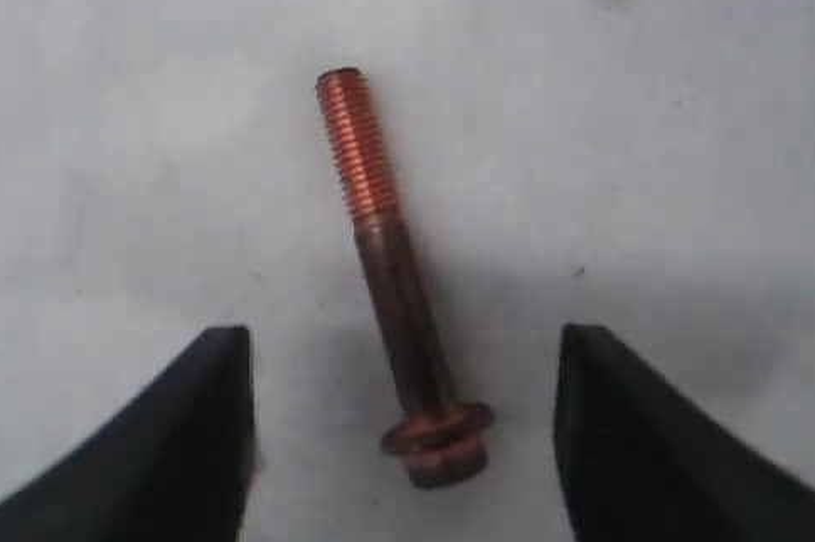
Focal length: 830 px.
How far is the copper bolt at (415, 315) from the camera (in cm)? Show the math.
Real size ≈ 6.9 cm
Edges: (377, 107), (447, 483)
Size in the image = √((447 − 377)² + (483 − 107)²) = 382 px
Distance = focal length × real size ÷ size in the image = 830 × 6.9 ÷ 382 = 15.0 cm
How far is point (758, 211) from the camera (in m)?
0.164
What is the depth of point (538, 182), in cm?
16.1
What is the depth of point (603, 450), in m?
0.098
